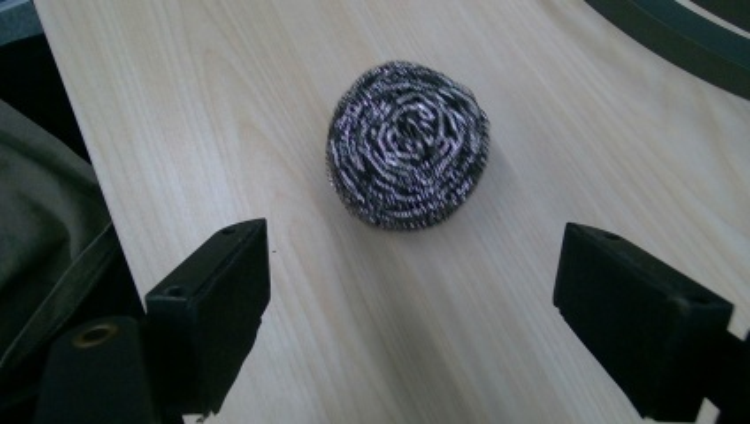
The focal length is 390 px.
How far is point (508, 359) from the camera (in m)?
0.151
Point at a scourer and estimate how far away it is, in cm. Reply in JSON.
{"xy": [407, 143], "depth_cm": 12.8}
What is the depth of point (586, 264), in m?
0.086
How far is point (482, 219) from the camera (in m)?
0.163
